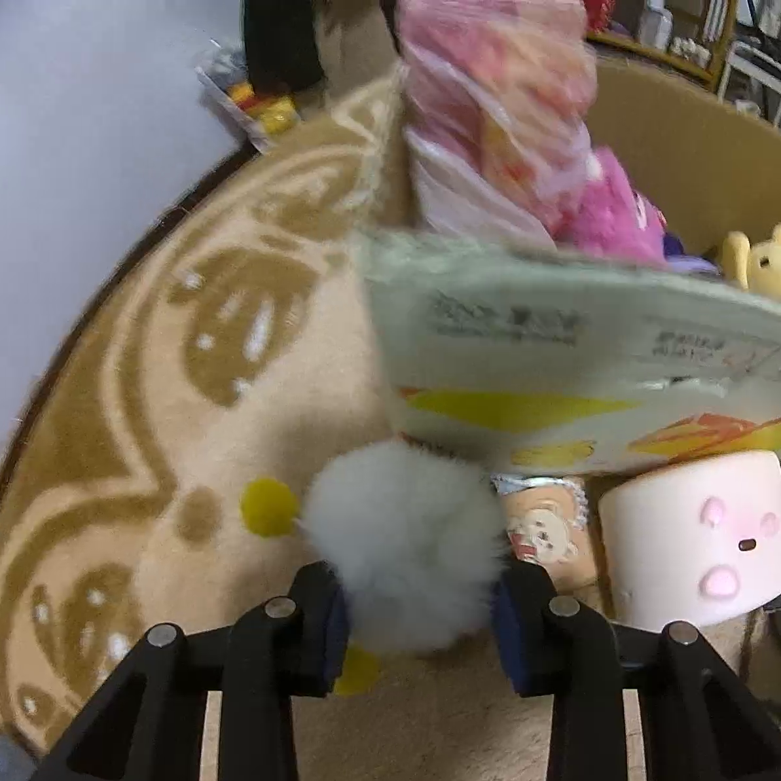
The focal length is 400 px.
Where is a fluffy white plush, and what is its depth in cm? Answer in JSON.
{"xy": [403, 543], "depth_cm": 9.4}
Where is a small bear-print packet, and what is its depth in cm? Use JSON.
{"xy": [548, 534], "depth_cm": 13.6}
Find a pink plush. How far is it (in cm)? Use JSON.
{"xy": [611, 209], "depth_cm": 11.2}
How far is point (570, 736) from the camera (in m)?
0.043
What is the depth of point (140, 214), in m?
0.733
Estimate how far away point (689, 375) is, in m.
0.070
